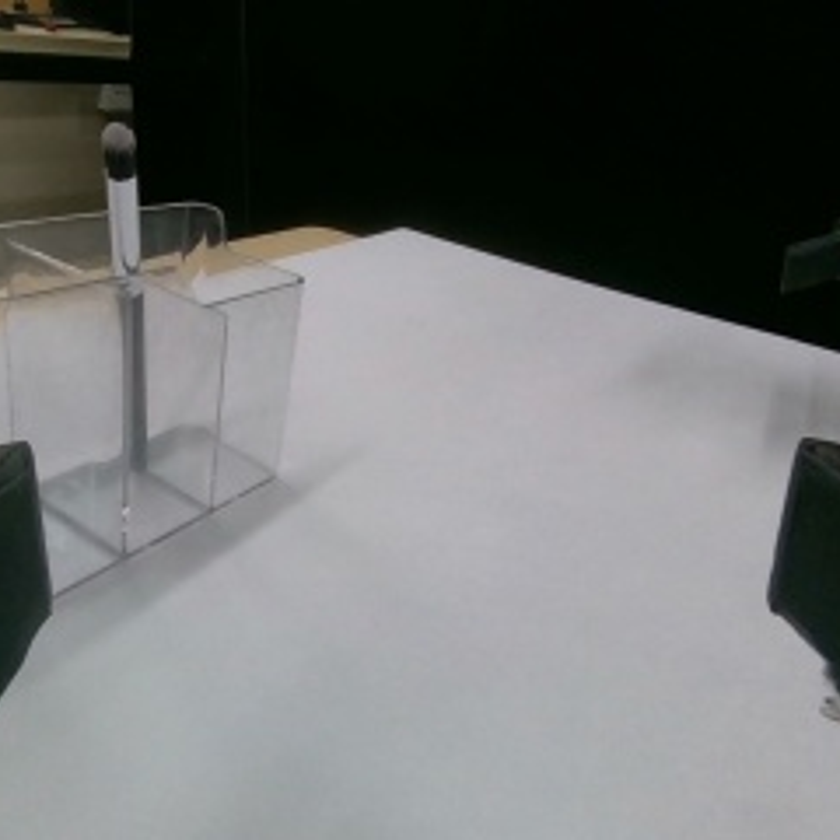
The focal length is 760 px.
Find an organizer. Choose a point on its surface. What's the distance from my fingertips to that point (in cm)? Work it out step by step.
Where the fingertips would meet: at (397, 470), depth: about 11.4 cm
Organizer: at (138, 393), depth: about 23.0 cm
Forward = object depth - fingertip depth = 23.0 - 11.4 = 11.6 cm
Right of the fingertips: about -6.9 cm
Down from the fingertips: about -1.6 cm
Straight-line distance = sqrt(forward^2 + right^2 + down^2) = sqrt(11.6^2 + (-6.9)^2 + (-1.6)^2) = 13.6 cm
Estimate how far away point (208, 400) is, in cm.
26.0
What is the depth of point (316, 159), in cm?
155.0
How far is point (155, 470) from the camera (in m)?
0.25
